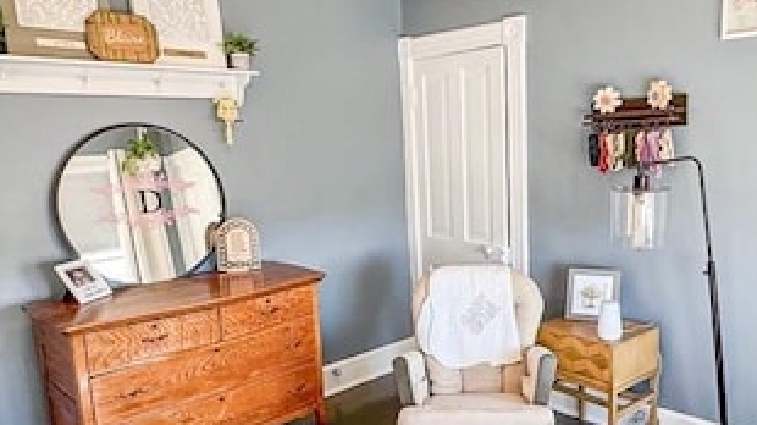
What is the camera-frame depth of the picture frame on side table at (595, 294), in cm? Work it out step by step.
Edges: (565, 294), (619, 294)
Physical size across the view ≈ 26.6 cm
Apparent size = 619 - 565 = 54 px
Focal length ≈ 630 px
Distance = focal length × physical size / apparent size = 630 × 26.6 / 54 = 310.3 cm
